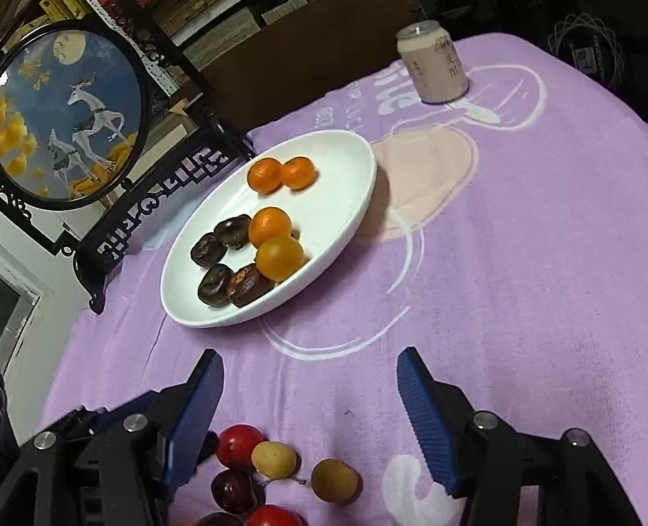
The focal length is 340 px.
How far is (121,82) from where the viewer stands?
1.242 ft

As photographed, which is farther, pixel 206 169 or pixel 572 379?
pixel 206 169

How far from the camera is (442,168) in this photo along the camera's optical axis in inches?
10.83

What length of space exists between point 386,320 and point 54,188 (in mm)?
541

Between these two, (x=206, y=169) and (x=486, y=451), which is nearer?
(x=486, y=451)

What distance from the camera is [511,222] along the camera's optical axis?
20.4cm

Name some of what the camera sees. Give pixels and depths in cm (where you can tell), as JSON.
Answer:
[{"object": "stand", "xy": [68, 112], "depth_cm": 36.3}, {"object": "pale drink can", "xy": [431, 63], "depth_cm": 30.9}, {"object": "white plate", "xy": [350, 195]}]

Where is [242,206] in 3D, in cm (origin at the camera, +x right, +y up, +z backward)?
(-10.0, 7.0, -40.9)

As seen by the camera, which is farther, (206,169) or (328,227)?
(206,169)

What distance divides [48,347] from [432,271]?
4.746 ft

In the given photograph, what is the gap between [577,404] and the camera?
119mm

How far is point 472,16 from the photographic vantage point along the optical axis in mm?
712

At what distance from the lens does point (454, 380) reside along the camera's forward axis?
0.165m

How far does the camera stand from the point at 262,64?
0.994 meters

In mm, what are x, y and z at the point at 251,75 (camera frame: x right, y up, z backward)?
(-245, 648, -1028)

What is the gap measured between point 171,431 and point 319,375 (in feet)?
0.494

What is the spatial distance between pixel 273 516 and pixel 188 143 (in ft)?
1.640

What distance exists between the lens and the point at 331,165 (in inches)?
13.92
